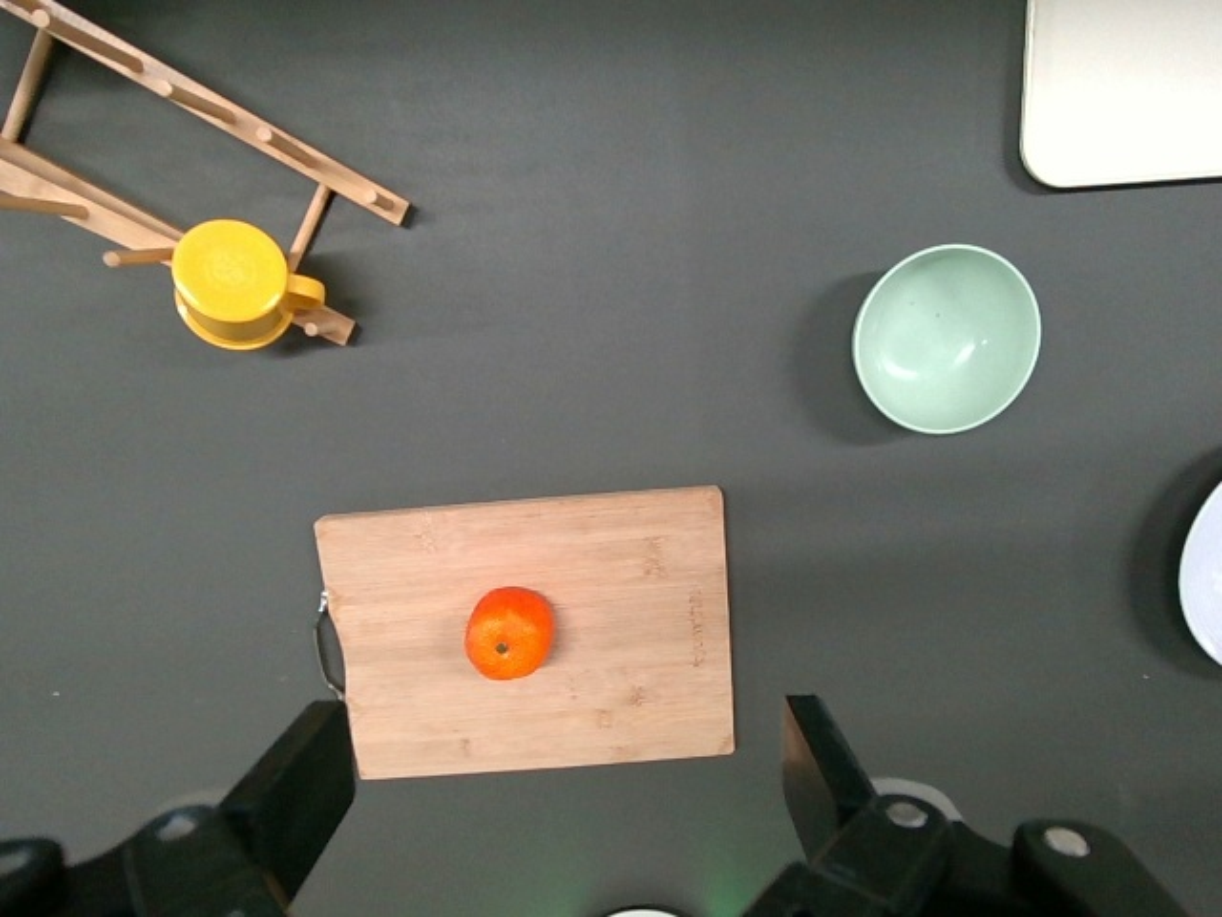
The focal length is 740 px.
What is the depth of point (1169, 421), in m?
0.59
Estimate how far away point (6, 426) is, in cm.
59.0
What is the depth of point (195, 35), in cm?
53.1
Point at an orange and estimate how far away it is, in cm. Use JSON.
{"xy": [510, 633], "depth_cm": 56.1}
